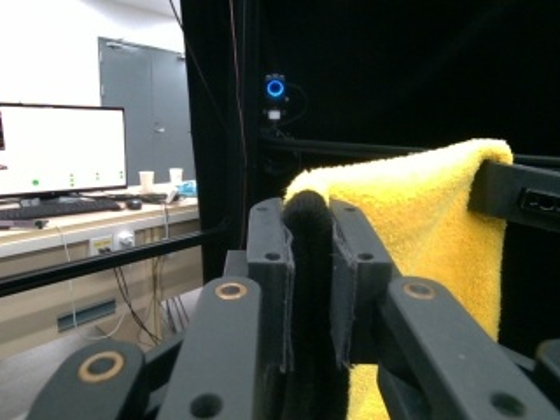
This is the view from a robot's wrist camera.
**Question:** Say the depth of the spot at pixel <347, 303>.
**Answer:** 0.076 meters

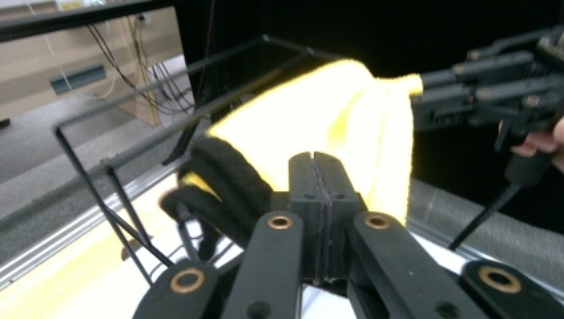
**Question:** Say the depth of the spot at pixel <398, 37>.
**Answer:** 0.996 meters

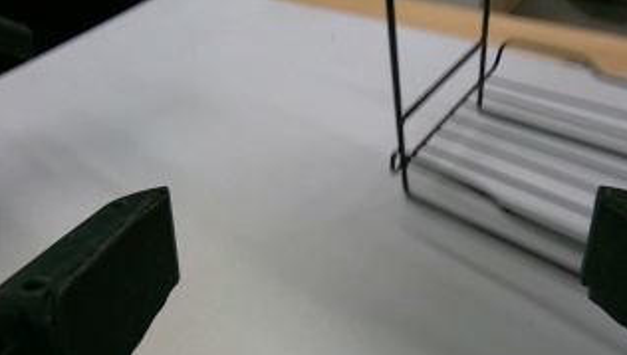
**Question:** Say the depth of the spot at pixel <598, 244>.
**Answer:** 0.084 meters

